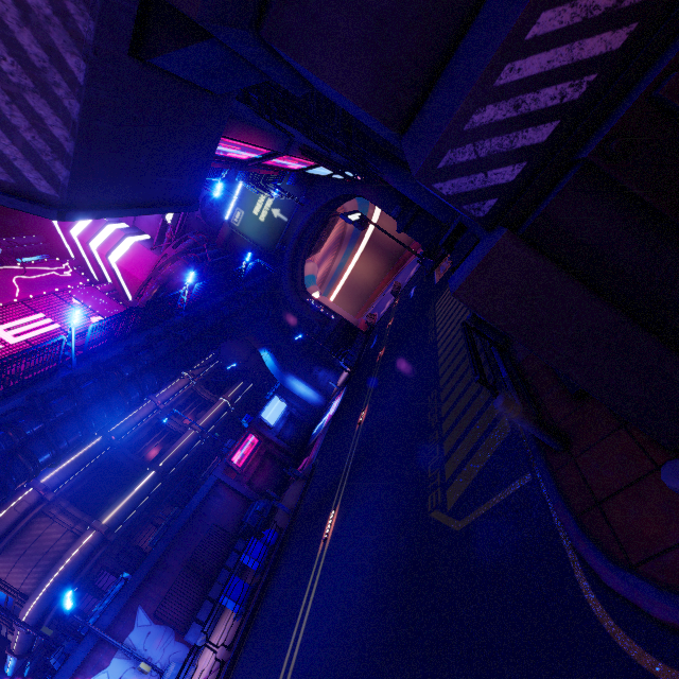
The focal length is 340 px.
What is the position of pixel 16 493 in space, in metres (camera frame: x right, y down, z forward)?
(-19.76, 9.44, 20.77)

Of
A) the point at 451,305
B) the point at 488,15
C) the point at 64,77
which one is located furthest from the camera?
the point at 451,305

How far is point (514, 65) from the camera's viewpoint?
291 centimetres

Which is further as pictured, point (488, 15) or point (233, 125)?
point (233, 125)

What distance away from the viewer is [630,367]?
10.3 ft

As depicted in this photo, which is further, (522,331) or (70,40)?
(70,40)

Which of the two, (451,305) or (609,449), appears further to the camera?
(451,305)

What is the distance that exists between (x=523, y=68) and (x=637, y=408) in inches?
129

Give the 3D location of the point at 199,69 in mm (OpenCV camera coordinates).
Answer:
(-1912, -3700, 4652)

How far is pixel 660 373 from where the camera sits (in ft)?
10.1

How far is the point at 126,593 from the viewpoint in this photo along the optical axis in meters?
15.9

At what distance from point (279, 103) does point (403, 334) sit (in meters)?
13.1

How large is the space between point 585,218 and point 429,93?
1.95 m

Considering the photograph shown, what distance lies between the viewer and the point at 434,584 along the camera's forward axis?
5418 mm

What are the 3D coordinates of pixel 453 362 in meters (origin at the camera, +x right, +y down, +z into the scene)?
(3.55, 0.71, 10.57)

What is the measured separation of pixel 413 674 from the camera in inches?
186

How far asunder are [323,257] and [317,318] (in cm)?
2253

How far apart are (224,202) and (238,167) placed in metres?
26.5

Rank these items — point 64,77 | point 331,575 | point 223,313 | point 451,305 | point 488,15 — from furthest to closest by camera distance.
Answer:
point 223,313
point 451,305
point 331,575
point 64,77
point 488,15

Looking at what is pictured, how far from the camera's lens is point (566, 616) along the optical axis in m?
3.48

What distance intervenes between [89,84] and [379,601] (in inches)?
357

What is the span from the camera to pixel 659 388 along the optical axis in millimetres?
3143

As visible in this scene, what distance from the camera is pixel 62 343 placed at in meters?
14.1
